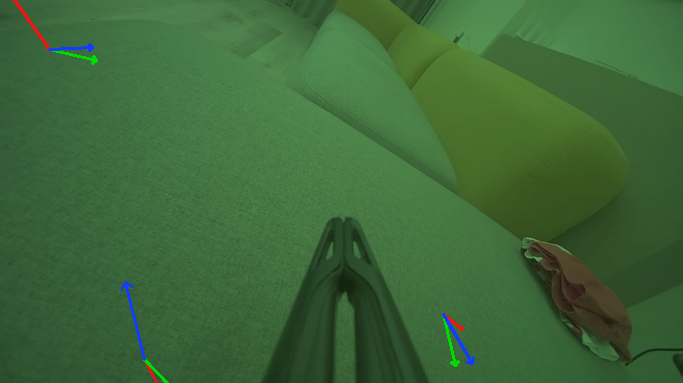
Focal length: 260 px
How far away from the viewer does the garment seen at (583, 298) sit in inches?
14.4in
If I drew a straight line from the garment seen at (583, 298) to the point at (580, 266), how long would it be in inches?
5.3in
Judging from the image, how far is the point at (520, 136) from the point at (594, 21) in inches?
52.8in
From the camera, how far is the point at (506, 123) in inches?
30.8in
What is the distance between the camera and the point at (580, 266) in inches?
18.3in
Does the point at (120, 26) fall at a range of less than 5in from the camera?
No
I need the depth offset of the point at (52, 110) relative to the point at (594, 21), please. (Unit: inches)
-45.4in
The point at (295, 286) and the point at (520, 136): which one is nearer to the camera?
The point at (295, 286)
